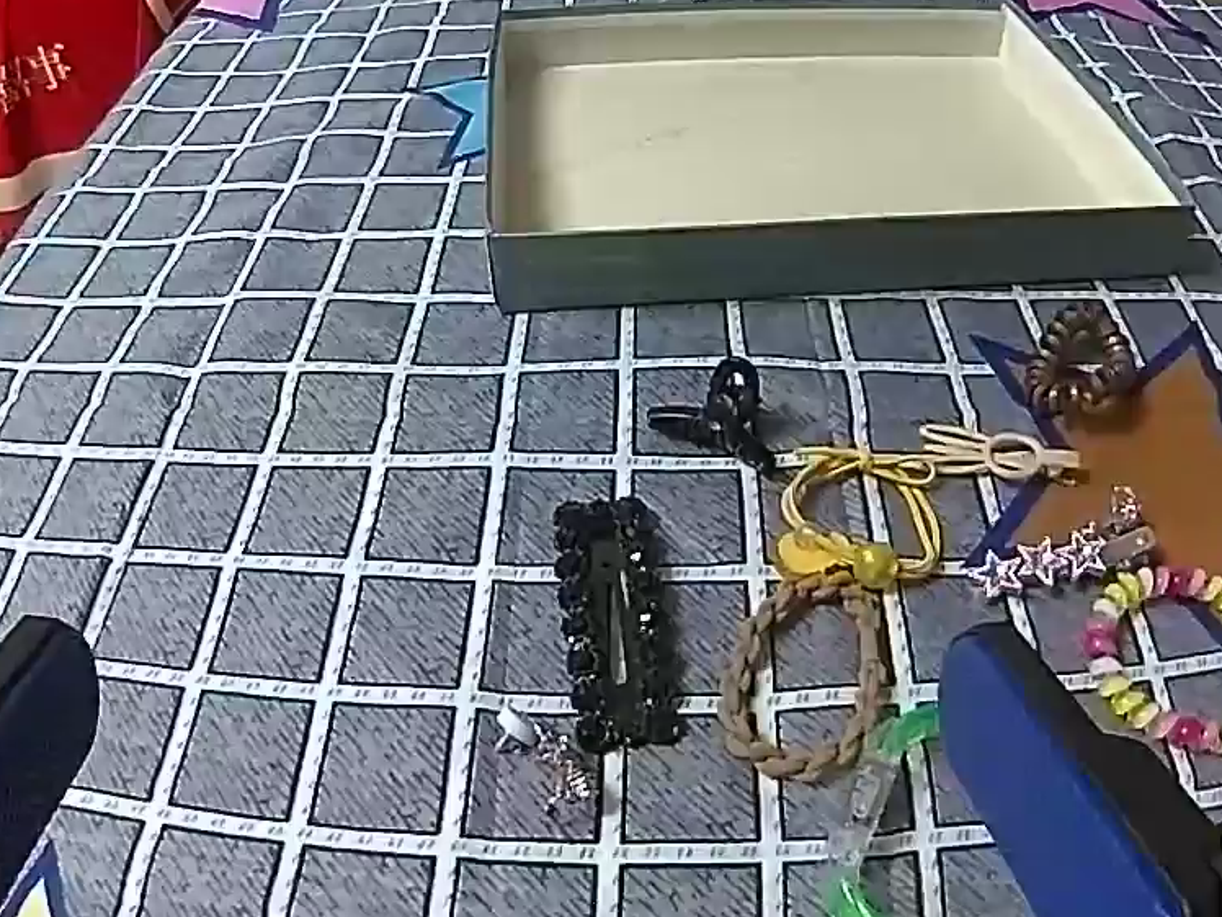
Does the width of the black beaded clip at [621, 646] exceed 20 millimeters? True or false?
true
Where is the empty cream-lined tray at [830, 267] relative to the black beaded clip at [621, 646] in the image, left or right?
right
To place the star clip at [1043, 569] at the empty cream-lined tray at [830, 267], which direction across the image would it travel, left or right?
left
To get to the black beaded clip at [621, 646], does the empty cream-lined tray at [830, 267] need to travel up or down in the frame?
down
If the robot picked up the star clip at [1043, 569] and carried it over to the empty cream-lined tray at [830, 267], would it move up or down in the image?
up
